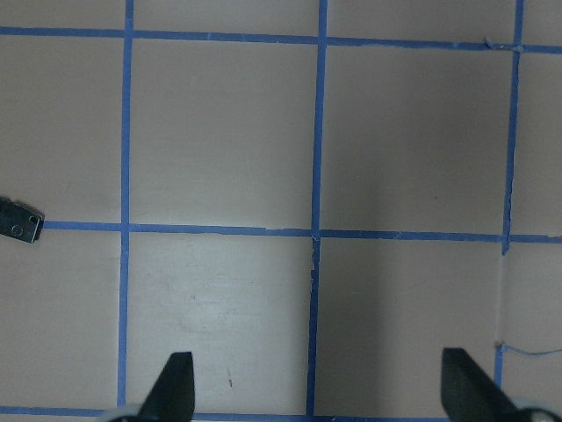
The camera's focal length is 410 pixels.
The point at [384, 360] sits 0.52m from the camera.
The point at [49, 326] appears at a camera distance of 0.52m.
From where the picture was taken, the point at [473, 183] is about 0.52m away.
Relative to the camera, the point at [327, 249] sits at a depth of 0.52m.
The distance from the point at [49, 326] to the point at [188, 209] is 0.23m.
